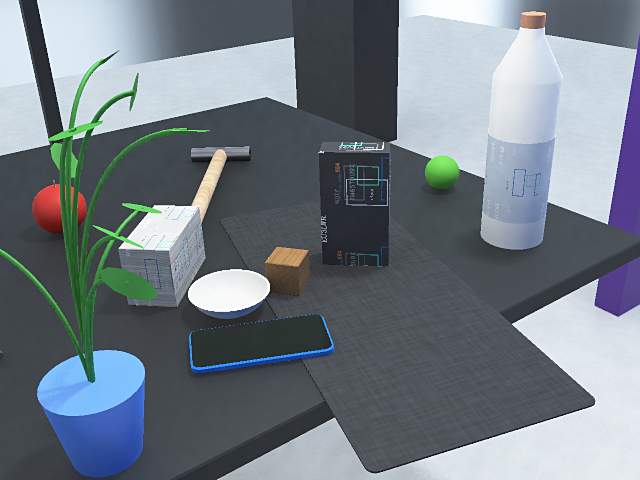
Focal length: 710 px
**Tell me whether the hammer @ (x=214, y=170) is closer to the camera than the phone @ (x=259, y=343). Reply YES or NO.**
NO

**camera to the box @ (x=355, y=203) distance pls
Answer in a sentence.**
From the viewpoint of this photo, the box @ (x=355, y=203) is 91.3 centimetres away.

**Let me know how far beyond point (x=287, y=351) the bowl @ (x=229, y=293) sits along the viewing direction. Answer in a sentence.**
Subtracting the depth of point (x=287, y=351) from that of the bowl @ (x=229, y=293) gives 12.5 centimetres.

